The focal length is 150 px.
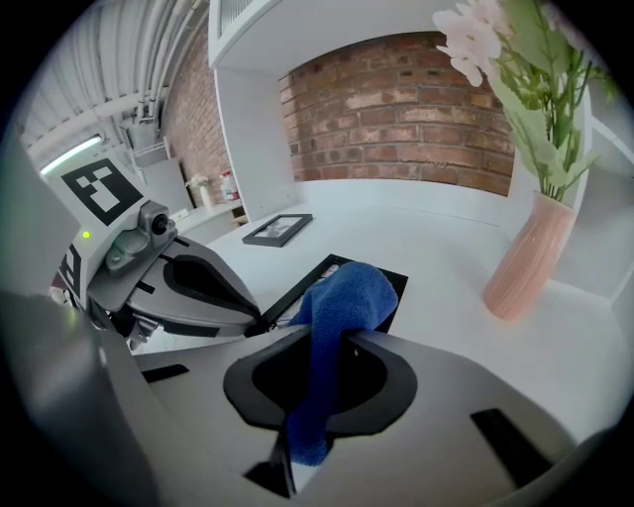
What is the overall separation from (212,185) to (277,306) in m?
1.549

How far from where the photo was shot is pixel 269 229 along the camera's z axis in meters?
0.353

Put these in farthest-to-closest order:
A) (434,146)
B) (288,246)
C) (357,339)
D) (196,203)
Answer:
(196,203), (434,146), (288,246), (357,339)

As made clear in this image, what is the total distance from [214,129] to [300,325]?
1.361 metres

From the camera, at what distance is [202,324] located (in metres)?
0.083

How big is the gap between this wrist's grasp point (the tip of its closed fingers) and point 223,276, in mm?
94

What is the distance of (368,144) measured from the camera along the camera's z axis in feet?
1.350

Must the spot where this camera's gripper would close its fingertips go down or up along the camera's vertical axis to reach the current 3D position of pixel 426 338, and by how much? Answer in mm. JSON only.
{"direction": "down", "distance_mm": 25}

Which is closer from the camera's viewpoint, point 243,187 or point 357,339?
point 357,339

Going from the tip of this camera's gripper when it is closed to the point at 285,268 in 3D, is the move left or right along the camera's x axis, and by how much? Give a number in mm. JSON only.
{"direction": "left", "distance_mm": 52}

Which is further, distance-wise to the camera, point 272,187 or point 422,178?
point 272,187

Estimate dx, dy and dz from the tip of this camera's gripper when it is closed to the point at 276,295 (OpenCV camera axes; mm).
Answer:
(-53, 1, 74)

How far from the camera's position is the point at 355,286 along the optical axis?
0.343 feet

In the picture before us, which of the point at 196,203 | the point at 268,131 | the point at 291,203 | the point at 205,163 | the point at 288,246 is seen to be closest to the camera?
the point at 288,246

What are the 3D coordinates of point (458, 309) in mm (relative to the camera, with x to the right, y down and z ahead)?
(144, 62, 123)

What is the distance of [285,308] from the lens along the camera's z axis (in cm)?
15.0

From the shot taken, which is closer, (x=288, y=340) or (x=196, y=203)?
(x=288, y=340)

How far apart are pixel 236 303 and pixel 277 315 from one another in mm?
44

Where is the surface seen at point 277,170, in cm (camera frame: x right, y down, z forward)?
(-16.4, -29.0, 47.8)

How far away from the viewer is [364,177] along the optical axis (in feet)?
1.580

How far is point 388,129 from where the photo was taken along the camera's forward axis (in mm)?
354

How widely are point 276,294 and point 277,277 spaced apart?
0.033 metres

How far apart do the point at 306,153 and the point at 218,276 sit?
0.600 m

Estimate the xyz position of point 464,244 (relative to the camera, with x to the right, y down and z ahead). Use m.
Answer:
(0.258, -0.016, 0.216)

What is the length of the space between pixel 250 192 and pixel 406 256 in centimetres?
45.7

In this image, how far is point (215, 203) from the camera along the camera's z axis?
1.260 metres

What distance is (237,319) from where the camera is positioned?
10.5 cm
